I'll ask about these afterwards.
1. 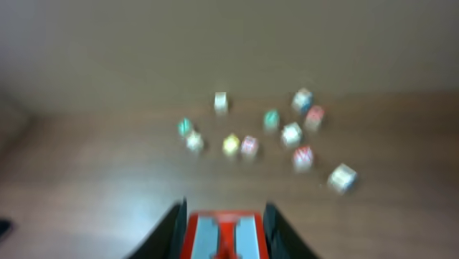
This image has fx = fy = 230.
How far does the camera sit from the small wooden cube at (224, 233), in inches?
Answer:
3.2 inches.
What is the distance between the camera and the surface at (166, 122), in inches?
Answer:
26.9 inches.
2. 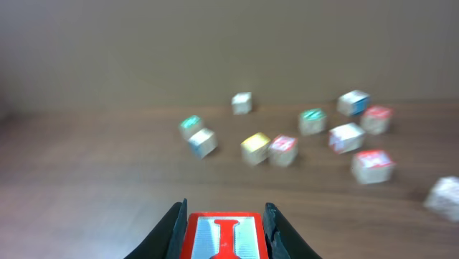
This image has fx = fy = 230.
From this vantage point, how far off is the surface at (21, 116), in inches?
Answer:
27.3 inches.
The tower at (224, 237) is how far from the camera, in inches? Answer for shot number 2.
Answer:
3.2 inches.
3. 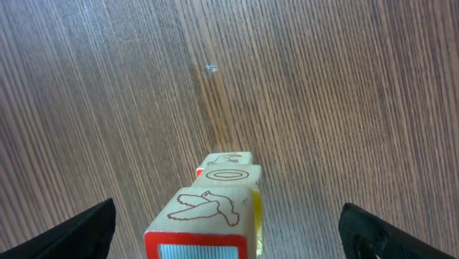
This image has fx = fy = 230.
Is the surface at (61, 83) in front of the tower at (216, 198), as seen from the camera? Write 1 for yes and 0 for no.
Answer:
0
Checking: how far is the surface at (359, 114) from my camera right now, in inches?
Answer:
5.4 inches.
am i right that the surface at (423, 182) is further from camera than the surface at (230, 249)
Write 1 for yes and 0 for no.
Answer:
1
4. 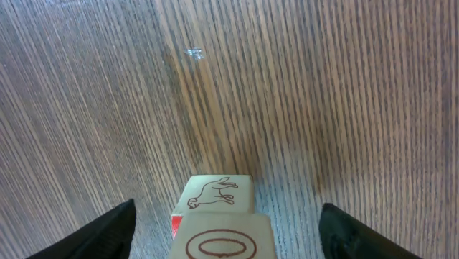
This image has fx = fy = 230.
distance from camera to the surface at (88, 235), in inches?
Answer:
2.6 inches.
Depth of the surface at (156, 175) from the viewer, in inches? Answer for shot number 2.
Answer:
15.3 inches.
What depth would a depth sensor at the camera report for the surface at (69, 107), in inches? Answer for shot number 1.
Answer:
30.9 inches.
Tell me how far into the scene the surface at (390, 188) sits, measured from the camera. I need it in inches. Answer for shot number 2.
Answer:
11.8 inches.
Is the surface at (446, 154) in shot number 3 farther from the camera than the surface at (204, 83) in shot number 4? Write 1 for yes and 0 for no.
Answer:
1
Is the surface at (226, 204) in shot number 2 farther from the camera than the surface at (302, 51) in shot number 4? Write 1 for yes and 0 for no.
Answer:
1
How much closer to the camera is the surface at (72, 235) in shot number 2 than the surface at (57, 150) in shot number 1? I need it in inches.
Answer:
15.4 inches.
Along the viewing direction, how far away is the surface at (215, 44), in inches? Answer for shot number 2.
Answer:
18.3 inches.
